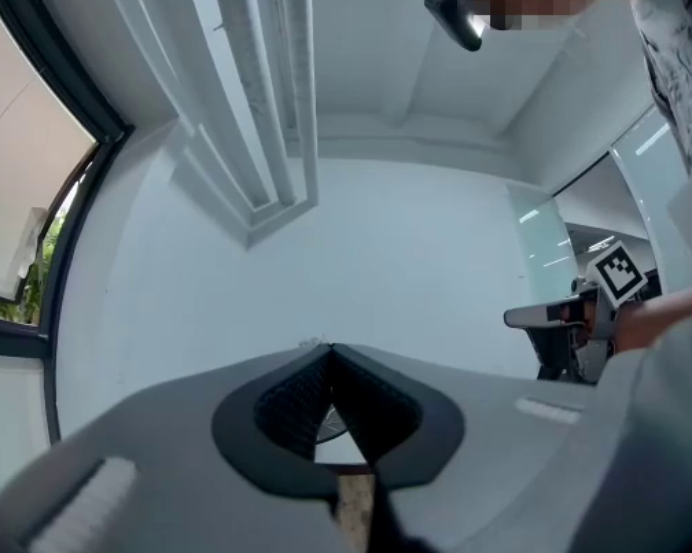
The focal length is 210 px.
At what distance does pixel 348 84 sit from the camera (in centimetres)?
168.9

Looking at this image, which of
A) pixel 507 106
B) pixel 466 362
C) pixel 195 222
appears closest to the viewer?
pixel 195 222

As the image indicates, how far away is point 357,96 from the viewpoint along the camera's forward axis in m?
1.851

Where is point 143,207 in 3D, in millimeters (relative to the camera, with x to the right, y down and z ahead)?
(-654, -200, 472)

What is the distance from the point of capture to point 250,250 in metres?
1.495

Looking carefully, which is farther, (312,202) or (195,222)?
(312,202)

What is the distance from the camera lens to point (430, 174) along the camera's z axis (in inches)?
69.42

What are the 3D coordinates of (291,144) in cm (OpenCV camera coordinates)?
(-57.7, -140.2, 189.0)

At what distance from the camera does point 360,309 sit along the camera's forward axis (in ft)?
4.737

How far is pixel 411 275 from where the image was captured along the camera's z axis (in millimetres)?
1522

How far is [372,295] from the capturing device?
147.0cm

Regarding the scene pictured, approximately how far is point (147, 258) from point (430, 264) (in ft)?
5.524

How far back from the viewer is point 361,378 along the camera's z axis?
79 mm

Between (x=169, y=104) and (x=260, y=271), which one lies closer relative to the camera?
(x=169, y=104)

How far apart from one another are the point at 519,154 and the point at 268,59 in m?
3.457

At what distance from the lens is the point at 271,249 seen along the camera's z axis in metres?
1.508

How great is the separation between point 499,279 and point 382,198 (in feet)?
3.999

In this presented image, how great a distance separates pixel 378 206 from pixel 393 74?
1522mm

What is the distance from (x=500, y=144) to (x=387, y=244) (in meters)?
2.557

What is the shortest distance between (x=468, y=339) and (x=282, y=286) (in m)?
1.431

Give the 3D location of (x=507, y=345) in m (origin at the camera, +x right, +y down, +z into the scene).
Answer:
(1.284, 0.583, 1.430)

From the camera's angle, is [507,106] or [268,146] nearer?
[268,146]

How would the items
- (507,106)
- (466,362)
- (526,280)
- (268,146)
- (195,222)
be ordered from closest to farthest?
(195,222), (268,146), (466,362), (526,280), (507,106)
